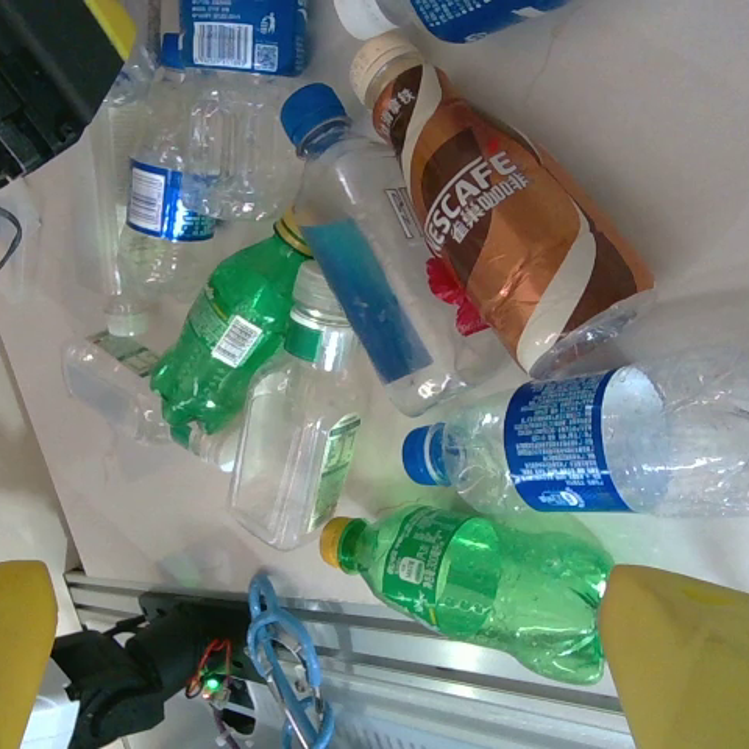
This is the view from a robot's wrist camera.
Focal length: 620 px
| the green bottle located at [487, 585] depth (from camera) (centimeters) | 27.5 |
| Up/down to aim the gripper at the brown bottle located at [511, 234] (camera frame) | up |
| the green bottle located at [487, 585] left-right offset from the jaws (centimeters; positive means right) | 7.3 |
| estimated depth of the brown bottle located at [511, 234] (centimeters) | 21.6 |
| lateral gap from the jaws to the brown bottle located at [511, 234] (centimeters; positive means right) | 6.5 |
